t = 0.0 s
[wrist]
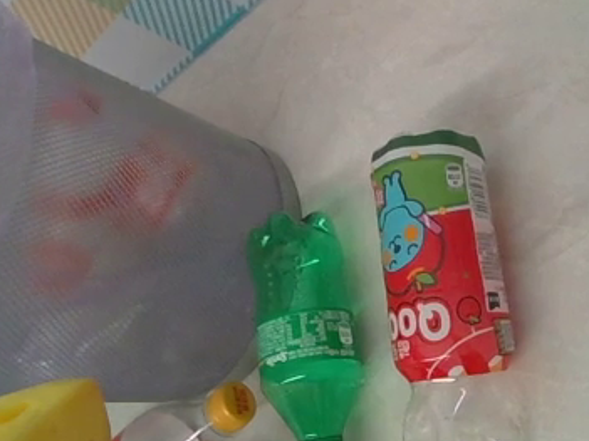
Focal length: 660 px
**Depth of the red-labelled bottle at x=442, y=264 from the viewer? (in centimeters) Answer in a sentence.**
It's roughly 31.5 cm from the lens.

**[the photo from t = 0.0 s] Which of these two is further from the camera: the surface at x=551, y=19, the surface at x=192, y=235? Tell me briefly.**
Farther: the surface at x=192, y=235

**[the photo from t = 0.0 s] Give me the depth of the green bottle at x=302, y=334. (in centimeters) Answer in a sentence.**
I'd estimate 38.7 cm.

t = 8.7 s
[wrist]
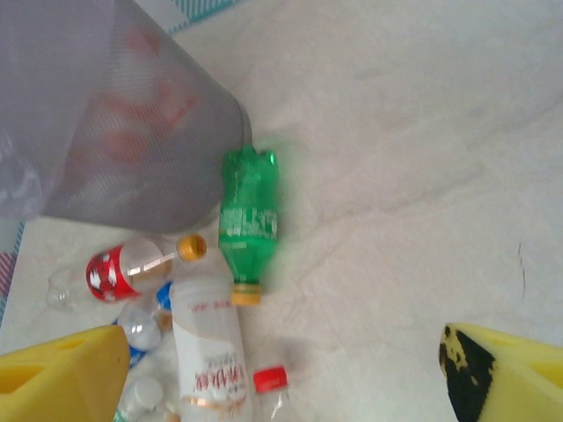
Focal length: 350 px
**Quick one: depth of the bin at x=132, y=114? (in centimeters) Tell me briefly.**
28.0 cm from the camera.

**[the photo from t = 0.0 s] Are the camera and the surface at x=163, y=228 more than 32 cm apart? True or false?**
true

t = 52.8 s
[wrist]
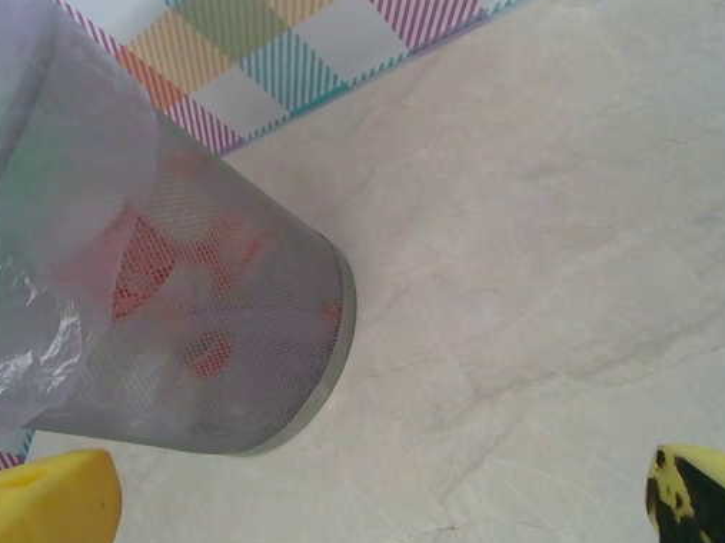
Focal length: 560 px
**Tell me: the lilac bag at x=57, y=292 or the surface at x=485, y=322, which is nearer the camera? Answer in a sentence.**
The nearer one is the lilac bag at x=57, y=292.

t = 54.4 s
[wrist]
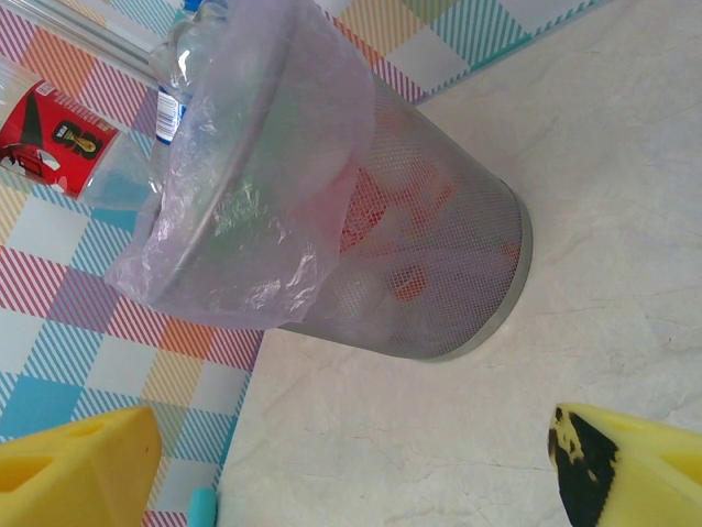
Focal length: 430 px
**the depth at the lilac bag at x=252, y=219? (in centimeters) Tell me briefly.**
24.0 cm, roughly.

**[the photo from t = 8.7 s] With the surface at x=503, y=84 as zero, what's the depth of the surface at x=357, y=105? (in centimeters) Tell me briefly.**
6.8 cm farther.

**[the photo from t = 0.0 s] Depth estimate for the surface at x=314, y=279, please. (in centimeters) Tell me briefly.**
Maybe 40.6 cm.

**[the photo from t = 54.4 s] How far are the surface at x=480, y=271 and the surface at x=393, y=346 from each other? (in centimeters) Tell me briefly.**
Looks like 9.9 cm.

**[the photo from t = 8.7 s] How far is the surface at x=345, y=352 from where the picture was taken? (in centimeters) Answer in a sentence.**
I'd estimate 31.3 cm.

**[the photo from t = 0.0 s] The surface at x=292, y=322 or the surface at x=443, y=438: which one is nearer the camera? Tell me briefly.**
The surface at x=443, y=438, I think.

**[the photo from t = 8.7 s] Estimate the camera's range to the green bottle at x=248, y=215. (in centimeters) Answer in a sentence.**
Its depth is about 33.6 cm.

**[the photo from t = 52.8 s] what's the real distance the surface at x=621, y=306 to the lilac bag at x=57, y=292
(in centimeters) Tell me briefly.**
Best guess: 30.4 cm.

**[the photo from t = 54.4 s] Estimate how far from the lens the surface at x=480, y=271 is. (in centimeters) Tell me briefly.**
Close to 35.2 cm.

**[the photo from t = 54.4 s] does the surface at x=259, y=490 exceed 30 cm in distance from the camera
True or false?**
true

